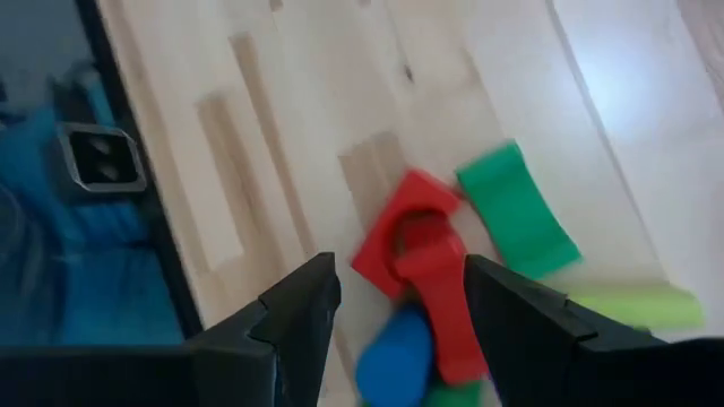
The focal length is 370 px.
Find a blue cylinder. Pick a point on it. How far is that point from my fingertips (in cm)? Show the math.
Where the fingertips would meet: at (403, 268), depth ≈ 10.9 cm
Blue cylinder: at (396, 360), depth ≈ 15.2 cm
Forward = object depth − fingertip depth = 15.2 − 10.9 = 4.3 cm
Right of the fingertips ≈ 0.1 cm
Down from the fingertips ≈ 4.6 cm
Total distance = √(forward² + right² + down²) = √(4.3² + 0.1² + 4.6²) = 6.3 cm
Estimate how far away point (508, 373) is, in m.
0.08
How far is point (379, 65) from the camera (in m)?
0.21
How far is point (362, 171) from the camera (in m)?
0.21
